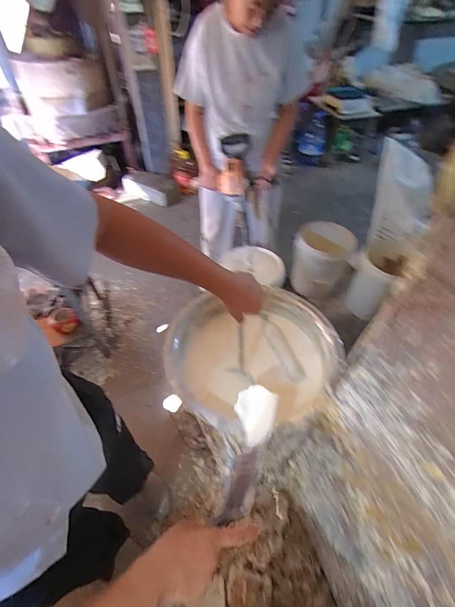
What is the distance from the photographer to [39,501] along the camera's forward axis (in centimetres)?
28.0

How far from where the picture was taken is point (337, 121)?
2005 mm

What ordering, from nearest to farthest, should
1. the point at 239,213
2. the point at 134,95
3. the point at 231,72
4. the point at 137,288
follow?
1. the point at 231,72
2. the point at 239,213
3. the point at 137,288
4. the point at 134,95

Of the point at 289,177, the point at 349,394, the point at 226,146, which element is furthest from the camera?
the point at 289,177

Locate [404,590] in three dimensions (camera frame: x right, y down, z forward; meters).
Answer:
(0.309, 0.500, 0.516)

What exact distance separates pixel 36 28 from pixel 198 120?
160.8cm

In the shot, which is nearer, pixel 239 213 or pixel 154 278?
pixel 239 213

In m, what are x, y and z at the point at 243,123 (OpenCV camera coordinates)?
(0.063, -0.702, 1.154)

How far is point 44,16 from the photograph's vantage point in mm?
1843

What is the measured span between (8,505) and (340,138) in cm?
249.1

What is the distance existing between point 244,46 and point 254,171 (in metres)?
0.383

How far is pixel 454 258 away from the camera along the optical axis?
0.996 ft

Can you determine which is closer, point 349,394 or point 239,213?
point 349,394

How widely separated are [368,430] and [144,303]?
4.658 ft

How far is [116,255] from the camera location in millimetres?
441

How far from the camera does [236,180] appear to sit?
1196 mm

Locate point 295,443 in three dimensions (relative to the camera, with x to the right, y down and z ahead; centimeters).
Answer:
(23.0, 47.5, 100.6)

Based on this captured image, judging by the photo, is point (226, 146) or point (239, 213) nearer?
point (226, 146)

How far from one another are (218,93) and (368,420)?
1139 millimetres

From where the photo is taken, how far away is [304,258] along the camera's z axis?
1556mm

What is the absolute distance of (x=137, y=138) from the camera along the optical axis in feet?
7.369

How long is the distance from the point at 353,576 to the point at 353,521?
0.204m

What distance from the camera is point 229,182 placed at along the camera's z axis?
1203 millimetres
